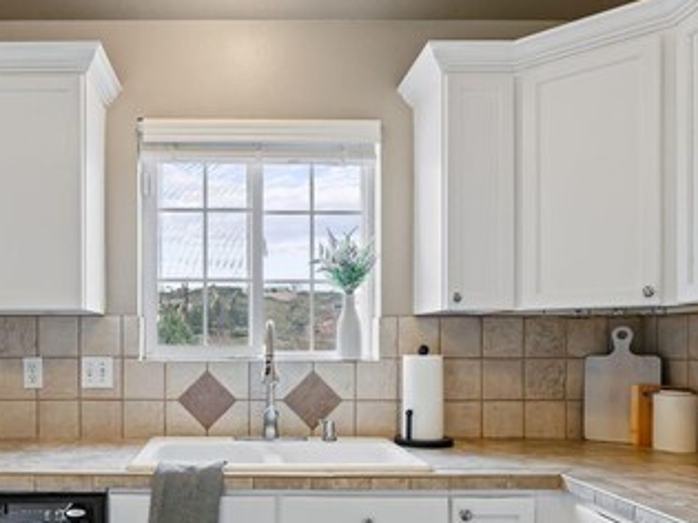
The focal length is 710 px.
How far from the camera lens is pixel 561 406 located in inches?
103

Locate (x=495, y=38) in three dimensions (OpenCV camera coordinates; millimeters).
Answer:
(496, -776, 2745)

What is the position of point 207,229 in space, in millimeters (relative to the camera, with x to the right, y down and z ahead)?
(-530, -117, 2600)

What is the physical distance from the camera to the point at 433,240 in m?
2.40

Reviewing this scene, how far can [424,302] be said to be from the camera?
8.09 ft

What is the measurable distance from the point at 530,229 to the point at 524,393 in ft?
2.10

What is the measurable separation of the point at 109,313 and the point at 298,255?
28.5 inches

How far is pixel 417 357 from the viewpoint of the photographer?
92.7 inches

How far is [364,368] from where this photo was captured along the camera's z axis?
8.32 feet

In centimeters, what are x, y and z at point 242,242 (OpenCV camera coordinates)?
(-40, -7, 262)

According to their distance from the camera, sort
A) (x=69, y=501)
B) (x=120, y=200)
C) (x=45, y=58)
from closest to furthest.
1. (x=69, y=501)
2. (x=45, y=58)
3. (x=120, y=200)

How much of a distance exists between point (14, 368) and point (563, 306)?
1822mm

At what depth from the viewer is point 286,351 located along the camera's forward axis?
8.45ft

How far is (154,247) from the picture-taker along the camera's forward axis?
8.36 feet

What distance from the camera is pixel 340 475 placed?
1.81m

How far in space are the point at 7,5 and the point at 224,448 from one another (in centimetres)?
171

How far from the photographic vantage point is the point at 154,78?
2535 millimetres

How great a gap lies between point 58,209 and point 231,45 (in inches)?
35.9

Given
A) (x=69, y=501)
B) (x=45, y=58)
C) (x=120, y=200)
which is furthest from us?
(x=120, y=200)

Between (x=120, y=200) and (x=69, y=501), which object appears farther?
(x=120, y=200)

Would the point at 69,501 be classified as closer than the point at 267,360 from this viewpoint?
Yes

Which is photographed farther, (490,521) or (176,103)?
(176,103)

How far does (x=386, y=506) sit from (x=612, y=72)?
1389mm
